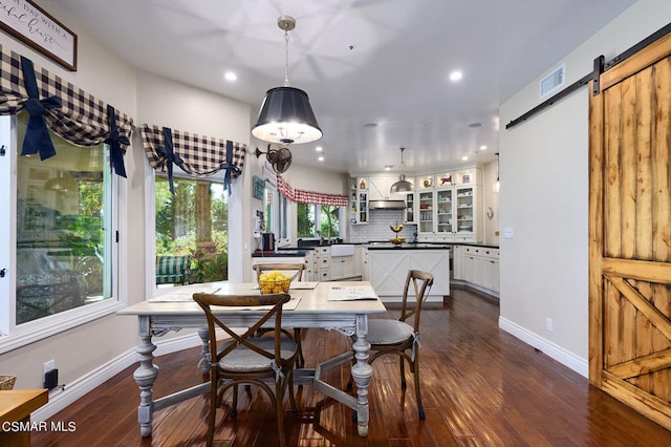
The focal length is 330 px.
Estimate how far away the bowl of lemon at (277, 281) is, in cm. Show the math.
Edges: (258, 282), (291, 282)
Physical size ~ 21.3 cm
Apparent size = 291 - 258 = 33 px
Distance from the camera = focal length * physical size / apparent size = 330 * 21.3 / 33 = 213.0 cm
